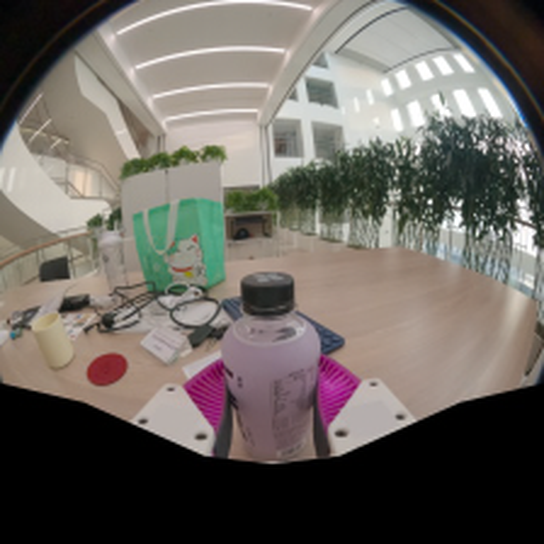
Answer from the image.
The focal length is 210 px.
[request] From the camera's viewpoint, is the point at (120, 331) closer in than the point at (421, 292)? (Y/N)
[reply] Y
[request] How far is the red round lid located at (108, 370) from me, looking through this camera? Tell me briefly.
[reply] It's 0.236m away.
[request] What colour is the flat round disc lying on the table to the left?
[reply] Red
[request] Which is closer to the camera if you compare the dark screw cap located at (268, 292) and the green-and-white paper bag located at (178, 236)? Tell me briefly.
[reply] The dark screw cap is closer to the camera.
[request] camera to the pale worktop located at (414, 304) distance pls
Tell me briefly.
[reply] The pale worktop located at (414, 304) sits about 0.427m away.
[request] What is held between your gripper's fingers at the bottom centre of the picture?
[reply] A bottle
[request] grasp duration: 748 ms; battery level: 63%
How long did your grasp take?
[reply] My grasp took 748 ms.
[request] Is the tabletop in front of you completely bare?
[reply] No, there are several things on the tabletop.
